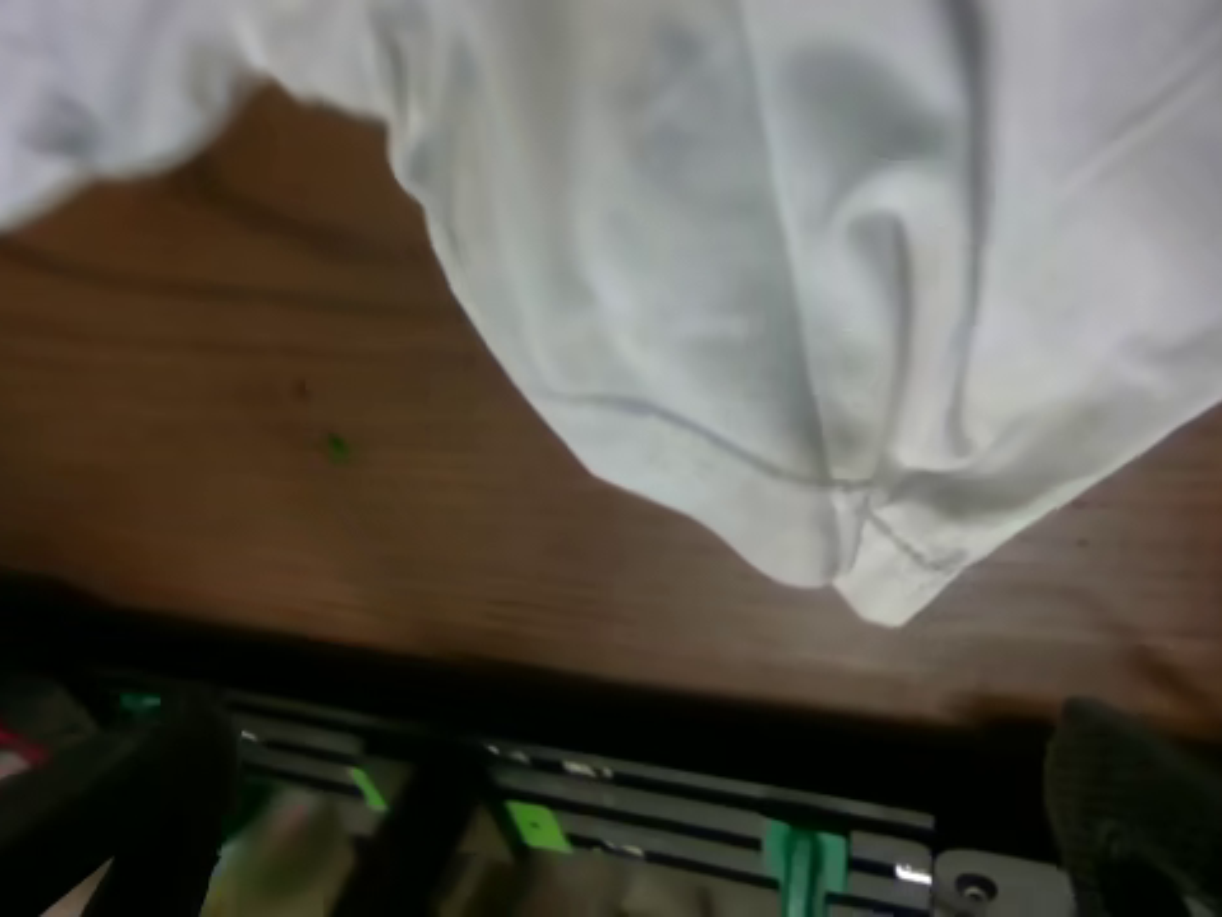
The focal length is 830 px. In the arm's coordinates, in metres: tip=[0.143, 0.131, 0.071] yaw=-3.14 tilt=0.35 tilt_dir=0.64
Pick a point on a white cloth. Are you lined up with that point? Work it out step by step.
White cloth: pixel (879, 245)
Going straight down, the gripper lands at: (748, 448)
Offset right in the picture ≈ 0.015 m
Offset up in the picture ≈ 0.034 m
Picture right, in the arm's axes = (cos(yaw), sin(yaw)) = (cos(-3.14), sin(-3.14)) = (-1.000, -0.002)
Picture up, in the arm's axes = (-sin(yaw), cos(yaw)) = (0.002, -1.000)
Move = offset right · picture right + offset up · picture up = 0.015 · (-1.000, -0.002) + 0.034 · (0.002, -1.000) = (-0.015, -0.034) m
Target = tip + move = (0.143, 0.131) + (-0.015, -0.034) = (0.128, 0.097) m
Distance to move = √((-0.015)² + (-0.034)²) = 0.037 m
Lined up (within 0.02 m)? 0.037 ≥ 0.02, so no
